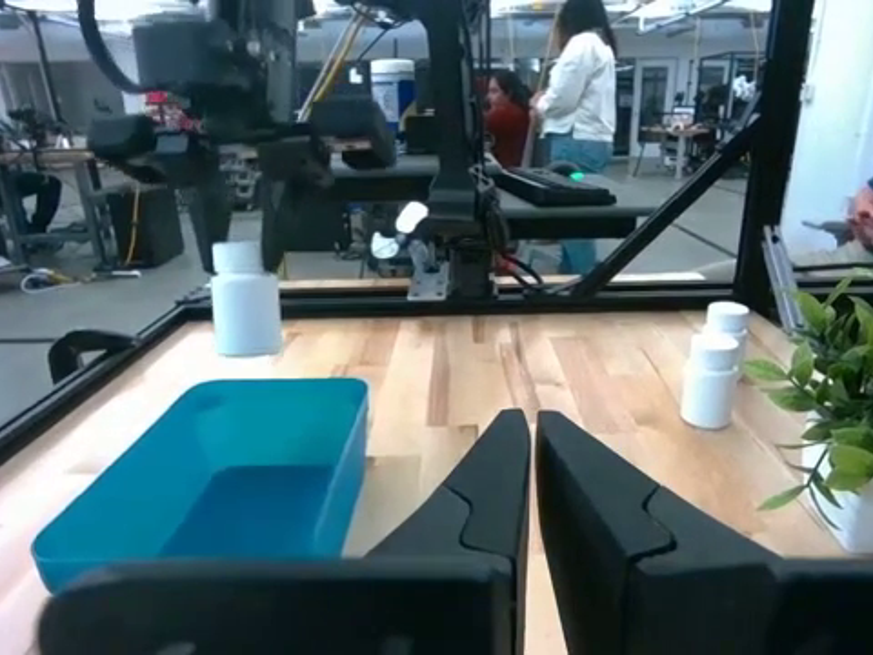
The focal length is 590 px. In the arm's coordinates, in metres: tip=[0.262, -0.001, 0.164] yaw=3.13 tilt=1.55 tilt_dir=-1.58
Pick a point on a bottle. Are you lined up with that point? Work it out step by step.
Bottle: pixel (244, 288)
Going straight down, the gripper lands: below the image
Error right in the image: about -0.149 m
Error up in the image: about 0.238 m
Image right, in the arm's axes = (cos(yaw), sin(yaw)) = (cos(3.13), sin(3.13)) = (-1.000, 0.012)
Image up, in the arm's axes = (-sin(yaw), cos(yaw)) = (-0.012, -1.000)
Move = error right * image right + error up * image up = -0.149 * (-1.000, 0.012) + 0.238 * (-0.012, -1.000) = (0.146, -0.240) m
New position = tip + move = (0.262, -0.001) + (0.146, -0.240) = (0.408, -0.241) m
Distance to move = sqrt(0.146^2 + (-0.240)^2) = 0.281 m
Lined up (within 0.02 m)? 0.281 >= 0.02, so no
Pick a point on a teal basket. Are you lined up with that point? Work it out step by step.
Teal basket: pixel (231, 484)
Going straight down, the gripper lands: below the image
Error right in the image: about -0.195 m
Error up in the image: about 0.271 m
Image right, in the arm's axes = (cos(yaw), sin(yaw)) = (cos(3.13), sin(3.13)) = (-1.000, 0.012)
Image up, in the arm's axes = (-sin(yaw), cos(yaw)) = (-0.012, -1.000)
Move = error right * image right + error up * image up = -0.195 * (-1.000, 0.012) + 0.271 * (-0.012, -1.000) = (0.192, -0.273) m
New position = tip + move = (0.262, -0.001) + (0.192, -0.273) = (0.454, -0.274) m
Distance to move = sqrt(0.192^2 + (-0.273)^2) = 0.334 m
Lined up (within 0.02 m)? 0.334 >= 0.02, so no
